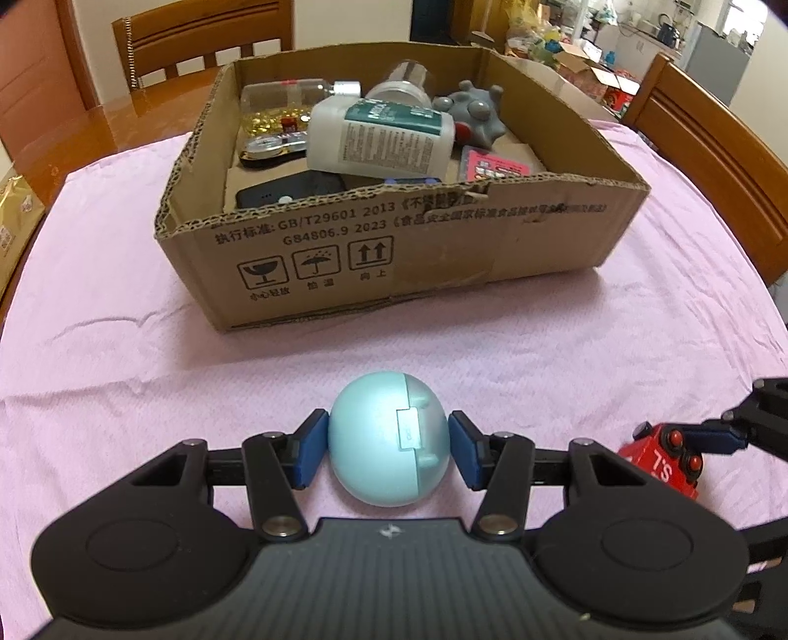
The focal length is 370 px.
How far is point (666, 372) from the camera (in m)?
0.187
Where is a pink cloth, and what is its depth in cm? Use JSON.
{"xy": [122, 304], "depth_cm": 18.6}
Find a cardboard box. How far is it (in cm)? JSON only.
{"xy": [394, 245], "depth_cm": 15.8}
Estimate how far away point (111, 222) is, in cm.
22.3
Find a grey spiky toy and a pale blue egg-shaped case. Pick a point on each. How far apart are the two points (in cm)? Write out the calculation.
Grey spiky toy: pixel (470, 112), depth ≈ 22.1 cm
Pale blue egg-shaped case: pixel (388, 445), depth ≈ 13.1 cm
Offset across the image ≈ 20.5 cm
Depth offset = 22.1 - 13.1 = 9.0 cm
Total distance = √(offset across the image² + depth offset²) = √(20.5² + 9.0²) = 22.4 cm
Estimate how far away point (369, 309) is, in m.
0.195
